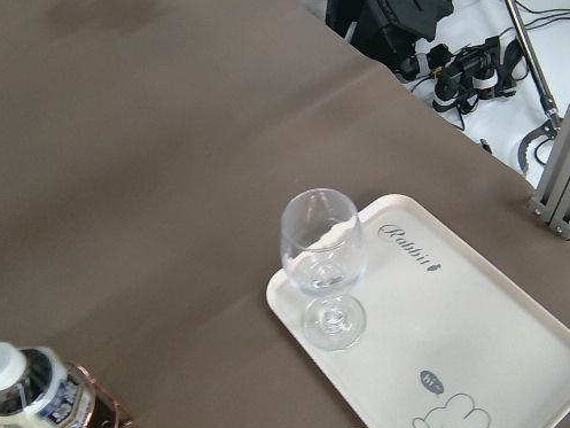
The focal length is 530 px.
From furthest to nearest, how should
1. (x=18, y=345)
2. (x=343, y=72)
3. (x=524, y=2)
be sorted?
(x=524, y=2)
(x=343, y=72)
(x=18, y=345)

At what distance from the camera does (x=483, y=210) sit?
2.125ft

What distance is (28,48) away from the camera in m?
0.995

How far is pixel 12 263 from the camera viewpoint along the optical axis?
27.79 inches

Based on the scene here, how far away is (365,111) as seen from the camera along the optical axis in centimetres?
77.8

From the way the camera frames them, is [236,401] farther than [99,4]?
No

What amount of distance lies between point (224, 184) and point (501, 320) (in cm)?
39.3

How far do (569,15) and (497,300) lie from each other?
729 millimetres

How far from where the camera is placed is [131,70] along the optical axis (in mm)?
914

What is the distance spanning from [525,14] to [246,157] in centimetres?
68.3

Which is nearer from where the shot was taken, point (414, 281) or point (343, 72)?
point (414, 281)

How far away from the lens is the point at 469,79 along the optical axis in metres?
0.823

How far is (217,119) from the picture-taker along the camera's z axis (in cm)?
81.3

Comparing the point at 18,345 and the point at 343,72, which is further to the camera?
the point at 343,72

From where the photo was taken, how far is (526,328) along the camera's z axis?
0.553 m

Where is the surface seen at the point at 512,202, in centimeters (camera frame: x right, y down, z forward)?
(28.4, -1.4, 64.8)

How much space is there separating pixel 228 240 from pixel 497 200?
13.48 inches

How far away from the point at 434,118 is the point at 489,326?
0.319 m

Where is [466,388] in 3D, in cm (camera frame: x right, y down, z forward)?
(18.2, 17.5, 52.8)

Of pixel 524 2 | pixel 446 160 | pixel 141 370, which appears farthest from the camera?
pixel 524 2

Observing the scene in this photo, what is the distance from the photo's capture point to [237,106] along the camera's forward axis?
2.704 feet

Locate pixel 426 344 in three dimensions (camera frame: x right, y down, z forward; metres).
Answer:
(0.150, 0.139, 0.560)

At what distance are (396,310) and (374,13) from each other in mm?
530
